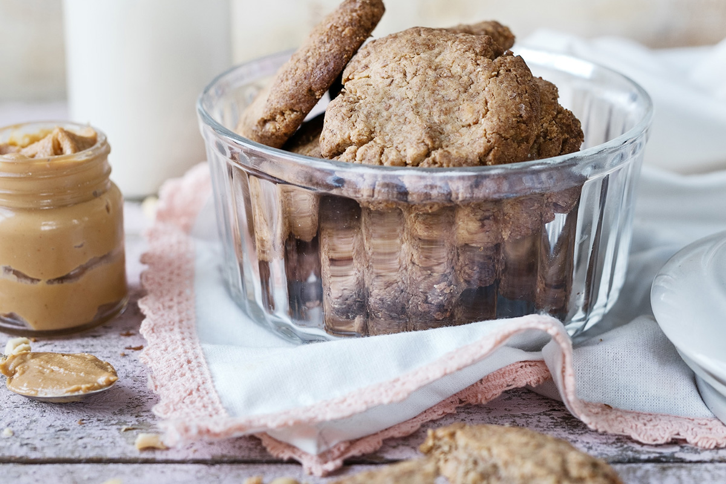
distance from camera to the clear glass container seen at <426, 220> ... 0.38 m
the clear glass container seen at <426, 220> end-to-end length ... 0.14 m
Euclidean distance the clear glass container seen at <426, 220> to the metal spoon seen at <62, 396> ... 0.14 m
